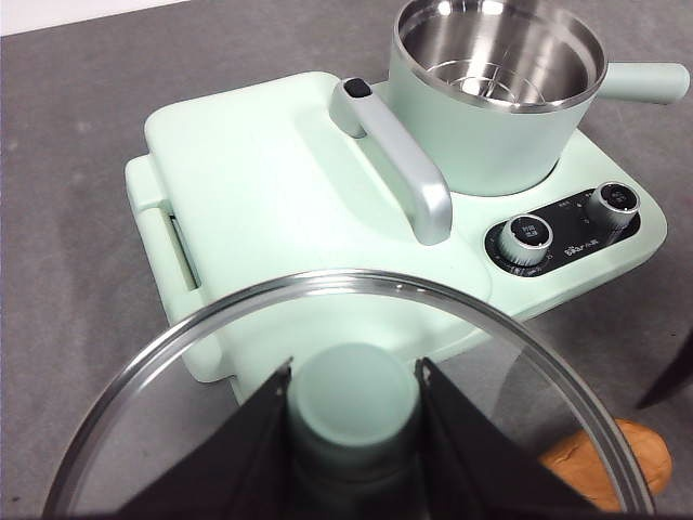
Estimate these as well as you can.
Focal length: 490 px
Does the knob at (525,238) span more than 14 millimeters in width?
A. No B. Yes
Answer: B. Yes
Which way does the lid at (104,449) need to move, left or right, to be horizontally centred in the photo?
A. left B. right
Answer: B. right
The direction from the knob to the potato in the image: down or up?
A. up B. down
Answer: B. down
What is the camera-frame offset (left/right, up/down, forward/back) of the lid at (104,449) relative to the knob at (525,238)?
A. 194 millimeters to the left, 72 millimeters up, 194 millimeters back B. 194 millimeters to the right, 72 millimeters down, 194 millimeters back C. 194 millimeters to the right, 72 millimeters up, 194 millimeters back D. 194 millimeters to the left, 72 millimeters down, 194 millimeters back
Answer: D. 194 millimeters to the left, 72 millimeters down, 194 millimeters back
Against the lid, is the potato positioned right or left in this shot?
A. right B. left
Answer: A. right
Is the lid a place that the potato reaches by moving closer to the camera or farther from the camera?
A. farther B. closer
Answer: B. closer
